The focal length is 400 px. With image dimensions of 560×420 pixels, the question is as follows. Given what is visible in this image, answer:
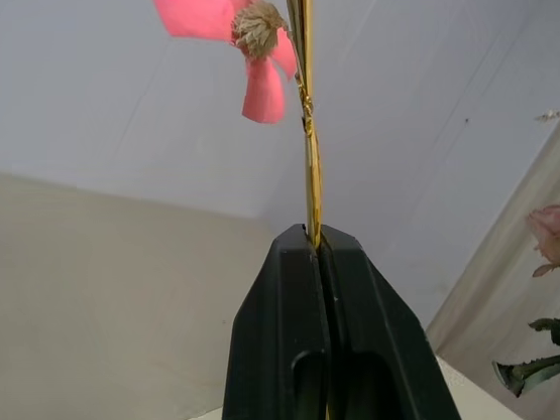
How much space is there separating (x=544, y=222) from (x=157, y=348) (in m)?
0.305

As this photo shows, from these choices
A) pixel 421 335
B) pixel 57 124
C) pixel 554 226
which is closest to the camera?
pixel 421 335

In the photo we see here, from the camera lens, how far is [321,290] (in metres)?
0.069

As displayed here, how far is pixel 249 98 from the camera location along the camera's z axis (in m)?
0.116

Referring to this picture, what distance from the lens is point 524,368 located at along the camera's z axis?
0.171m

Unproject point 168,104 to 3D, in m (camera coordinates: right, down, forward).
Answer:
(-0.172, -0.163, 0.609)

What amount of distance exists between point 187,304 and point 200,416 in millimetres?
161

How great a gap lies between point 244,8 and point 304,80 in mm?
26

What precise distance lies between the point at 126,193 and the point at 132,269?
0.215m

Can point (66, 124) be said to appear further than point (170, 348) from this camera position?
Yes

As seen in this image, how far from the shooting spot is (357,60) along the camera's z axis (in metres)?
0.855

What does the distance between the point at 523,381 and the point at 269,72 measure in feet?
0.533

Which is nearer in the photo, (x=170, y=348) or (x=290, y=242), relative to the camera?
(x=290, y=242)

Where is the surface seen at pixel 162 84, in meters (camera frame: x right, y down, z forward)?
(-0.174, -0.187, 0.586)

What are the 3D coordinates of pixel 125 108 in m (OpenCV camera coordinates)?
(-0.219, -0.145, 0.560)

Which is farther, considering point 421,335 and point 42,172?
point 42,172

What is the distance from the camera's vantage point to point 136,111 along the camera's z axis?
1.889 feet

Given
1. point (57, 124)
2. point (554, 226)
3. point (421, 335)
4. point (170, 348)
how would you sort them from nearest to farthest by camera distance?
1. point (421, 335)
2. point (554, 226)
3. point (170, 348)
4. point (57, 124)

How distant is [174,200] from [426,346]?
68.6 cm

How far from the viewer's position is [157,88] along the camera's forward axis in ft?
1.912

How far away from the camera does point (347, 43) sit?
2.663 ft

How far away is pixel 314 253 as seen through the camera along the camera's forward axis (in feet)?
0.257

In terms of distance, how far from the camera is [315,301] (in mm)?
66
